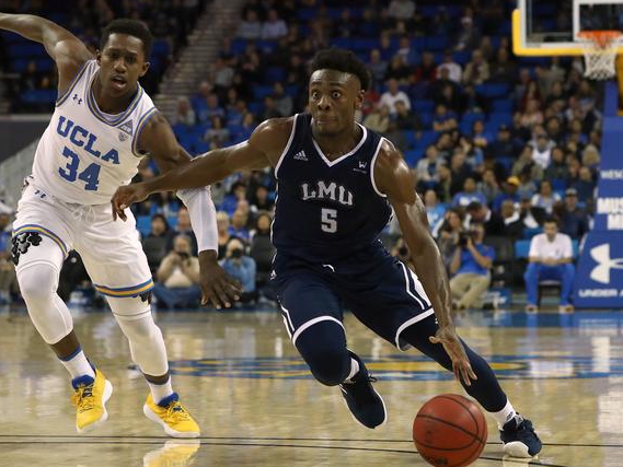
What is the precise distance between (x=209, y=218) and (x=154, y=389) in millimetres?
1121

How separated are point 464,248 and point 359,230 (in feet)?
32.5

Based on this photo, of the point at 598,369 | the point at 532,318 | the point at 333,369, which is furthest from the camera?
the point at 532,318

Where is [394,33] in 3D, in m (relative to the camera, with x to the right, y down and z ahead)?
(1.47, -3.55, 22.64)

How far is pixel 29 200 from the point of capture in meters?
6.65

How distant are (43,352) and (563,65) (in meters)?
12.3

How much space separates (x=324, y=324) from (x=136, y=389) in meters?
2.94

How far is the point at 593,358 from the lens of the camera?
34.0 feet

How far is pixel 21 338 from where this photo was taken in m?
12.7

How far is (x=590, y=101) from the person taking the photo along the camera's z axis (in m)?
19.4

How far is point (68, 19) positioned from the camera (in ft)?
83.4

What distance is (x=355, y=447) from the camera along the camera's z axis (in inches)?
244

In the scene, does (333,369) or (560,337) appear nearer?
(333,369)

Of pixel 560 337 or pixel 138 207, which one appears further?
pixel 138 207

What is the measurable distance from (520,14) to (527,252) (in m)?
3.39

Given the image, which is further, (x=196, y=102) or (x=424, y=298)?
(x=196, y=102)

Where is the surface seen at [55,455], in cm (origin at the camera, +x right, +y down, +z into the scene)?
(-122, 106, 607)

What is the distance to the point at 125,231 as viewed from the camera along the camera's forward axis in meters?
6.69

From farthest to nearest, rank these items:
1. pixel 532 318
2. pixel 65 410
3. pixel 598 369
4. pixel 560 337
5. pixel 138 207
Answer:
pixel 138 207 > pixel 532 318 > pixel 560 337 > pixel 598 369 > pixel 65 410

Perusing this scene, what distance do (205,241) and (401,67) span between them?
15727mm

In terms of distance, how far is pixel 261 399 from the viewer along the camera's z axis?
796 centimetres

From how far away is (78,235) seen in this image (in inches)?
261

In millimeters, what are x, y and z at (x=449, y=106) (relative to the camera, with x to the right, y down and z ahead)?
(2206, -2031, 20443)
